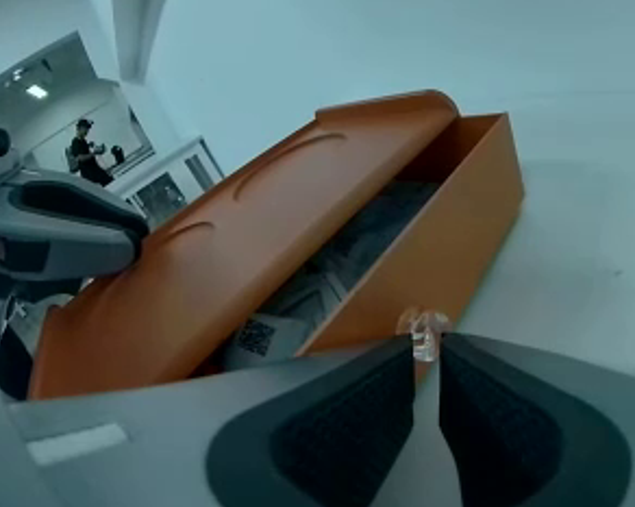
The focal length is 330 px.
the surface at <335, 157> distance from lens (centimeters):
17.8
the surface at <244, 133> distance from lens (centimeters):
122.2
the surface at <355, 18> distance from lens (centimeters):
42.0
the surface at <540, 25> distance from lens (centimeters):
22.0
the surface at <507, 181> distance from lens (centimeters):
15.7
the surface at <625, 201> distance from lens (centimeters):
13.3
